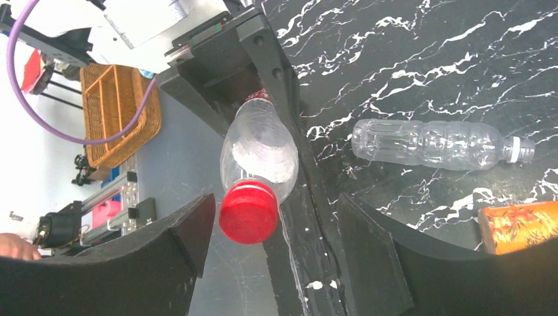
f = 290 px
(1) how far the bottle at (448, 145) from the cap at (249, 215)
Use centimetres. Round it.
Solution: 31
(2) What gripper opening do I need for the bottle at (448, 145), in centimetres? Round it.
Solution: 6
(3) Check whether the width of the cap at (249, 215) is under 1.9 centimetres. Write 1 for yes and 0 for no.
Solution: 0
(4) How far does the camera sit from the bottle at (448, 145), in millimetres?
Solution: 351
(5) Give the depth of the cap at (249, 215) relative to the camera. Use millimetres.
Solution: 150
